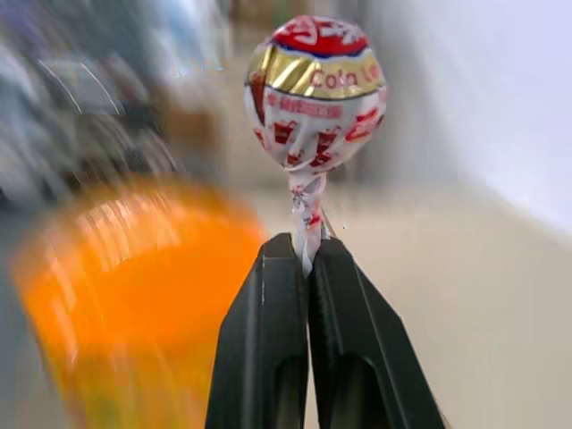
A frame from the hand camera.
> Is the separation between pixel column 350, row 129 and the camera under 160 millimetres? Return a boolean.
true
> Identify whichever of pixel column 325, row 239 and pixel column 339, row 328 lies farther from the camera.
pixel column 325, row 239
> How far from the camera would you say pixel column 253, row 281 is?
about 71 millimetres
